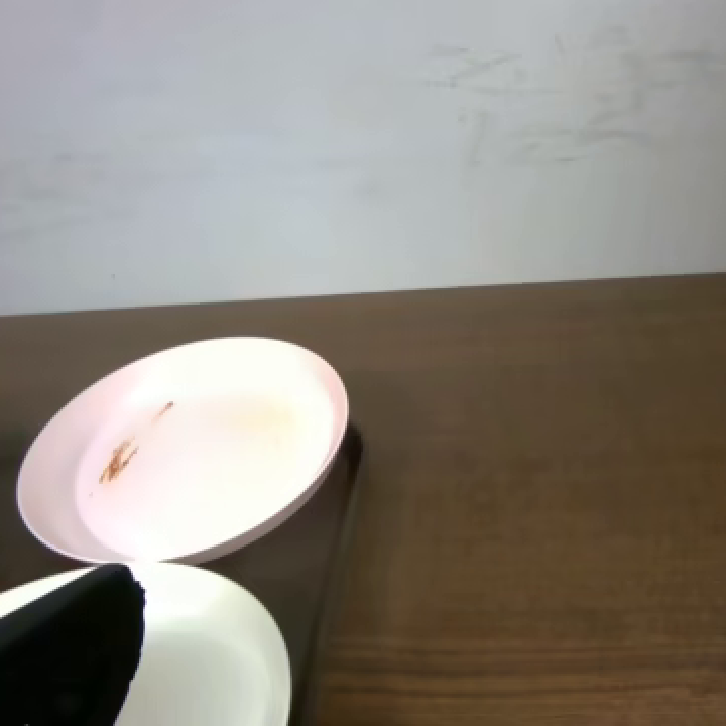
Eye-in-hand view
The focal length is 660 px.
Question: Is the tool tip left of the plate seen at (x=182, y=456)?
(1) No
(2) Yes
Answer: (1) No

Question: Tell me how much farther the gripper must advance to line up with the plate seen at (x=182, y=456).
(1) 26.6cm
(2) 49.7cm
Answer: (1) 26.6cm

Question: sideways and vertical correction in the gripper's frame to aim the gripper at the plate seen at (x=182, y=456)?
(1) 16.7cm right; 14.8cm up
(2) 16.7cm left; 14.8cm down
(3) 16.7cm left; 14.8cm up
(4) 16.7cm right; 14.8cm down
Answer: (2) 16.7cm left; 14.8cm down

